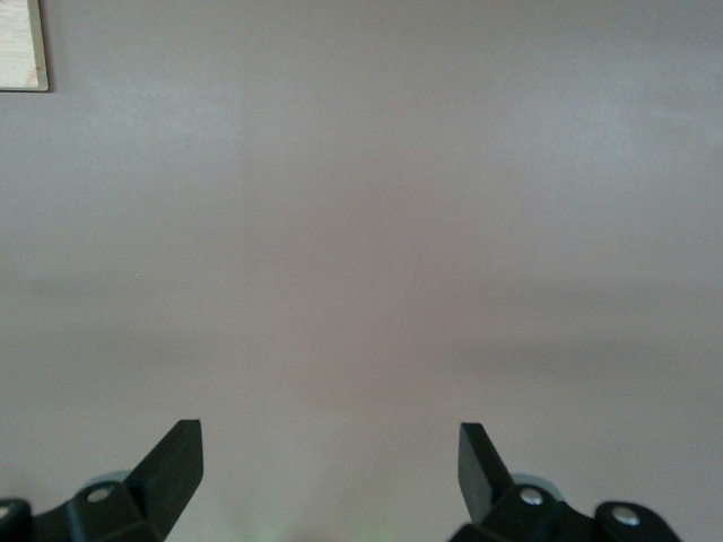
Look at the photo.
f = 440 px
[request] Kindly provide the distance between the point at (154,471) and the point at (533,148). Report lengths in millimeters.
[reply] About 518 mm.
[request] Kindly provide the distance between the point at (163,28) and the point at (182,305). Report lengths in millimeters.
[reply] About 331 mm.
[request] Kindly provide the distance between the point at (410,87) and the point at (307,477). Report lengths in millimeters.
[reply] About 533 mm.
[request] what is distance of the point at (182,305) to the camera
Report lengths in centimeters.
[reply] Around 56.7 cm.
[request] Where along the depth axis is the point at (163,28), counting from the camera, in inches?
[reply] About 19.6 in.
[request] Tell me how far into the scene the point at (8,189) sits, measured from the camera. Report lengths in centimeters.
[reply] 54.1 cm, roughly.
